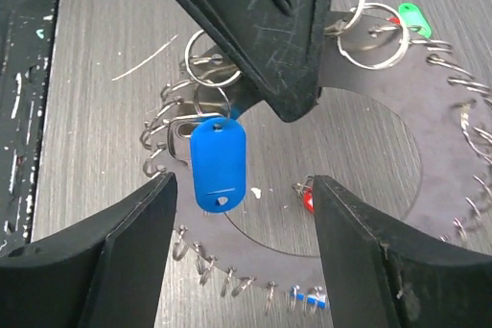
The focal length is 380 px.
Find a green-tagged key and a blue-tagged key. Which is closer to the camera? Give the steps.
Green-tagged key: at (410, 12), depth ≈ 39.1 cm
Blue-tagged key: at (219, 138), depth ≈ 13.6 cm
Compare the depths: 13.6 < 39.1
Closer: blue-tagged key
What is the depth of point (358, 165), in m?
0.333
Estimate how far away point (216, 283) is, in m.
0.297
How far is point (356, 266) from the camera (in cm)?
9.1
